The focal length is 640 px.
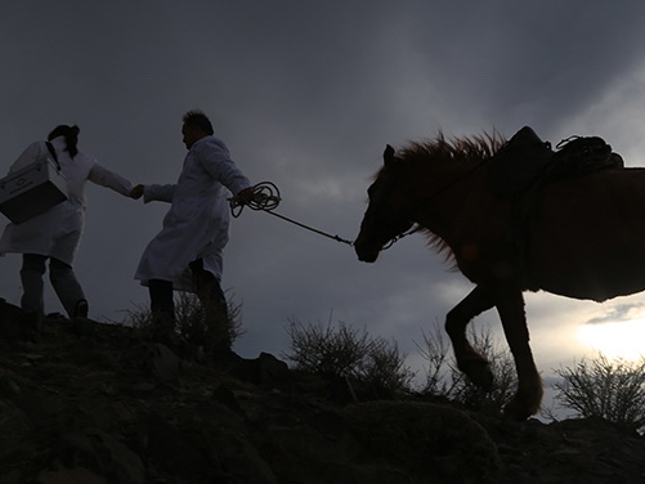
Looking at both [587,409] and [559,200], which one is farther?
[587,409]

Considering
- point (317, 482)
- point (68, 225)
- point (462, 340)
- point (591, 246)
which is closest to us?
point (317, 482)

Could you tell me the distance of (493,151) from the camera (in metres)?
5.08

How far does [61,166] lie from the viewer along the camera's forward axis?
7093 millimetres

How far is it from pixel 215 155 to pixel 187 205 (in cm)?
63

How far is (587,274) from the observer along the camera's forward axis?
4.09 meters

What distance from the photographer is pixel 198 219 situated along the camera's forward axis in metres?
6.99

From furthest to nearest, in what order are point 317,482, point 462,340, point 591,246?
point 462,340
point 591,246
point 317,482

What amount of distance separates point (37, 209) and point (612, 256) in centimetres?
522

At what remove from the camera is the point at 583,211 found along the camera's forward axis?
412 centimetres

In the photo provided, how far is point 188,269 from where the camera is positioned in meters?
6.91

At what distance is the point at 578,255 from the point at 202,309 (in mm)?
3456

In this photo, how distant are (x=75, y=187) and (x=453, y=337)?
4.37 metres

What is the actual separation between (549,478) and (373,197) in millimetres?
3016

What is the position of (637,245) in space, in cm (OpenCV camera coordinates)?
(204, 2, 391)

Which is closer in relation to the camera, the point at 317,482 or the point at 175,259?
the point at 317,482

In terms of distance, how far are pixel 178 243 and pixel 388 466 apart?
4597mm

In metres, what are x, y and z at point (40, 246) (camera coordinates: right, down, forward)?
(-2.64, 0.04, 6.60)

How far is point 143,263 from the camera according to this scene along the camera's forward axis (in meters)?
6.96

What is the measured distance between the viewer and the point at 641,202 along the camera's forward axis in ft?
13.2

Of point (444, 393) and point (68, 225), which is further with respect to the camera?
point (68, 225)

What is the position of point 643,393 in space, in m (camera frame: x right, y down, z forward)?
(3.81, 1.81, 7.21)

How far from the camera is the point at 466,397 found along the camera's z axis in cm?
533
